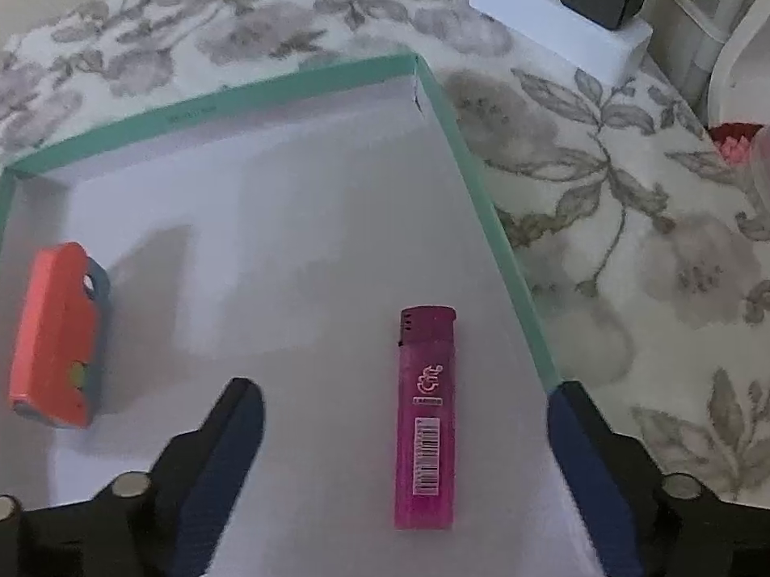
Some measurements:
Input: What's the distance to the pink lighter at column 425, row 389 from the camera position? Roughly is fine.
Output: Around 16 centimeters
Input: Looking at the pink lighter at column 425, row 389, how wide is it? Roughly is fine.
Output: Around 2 centimeters
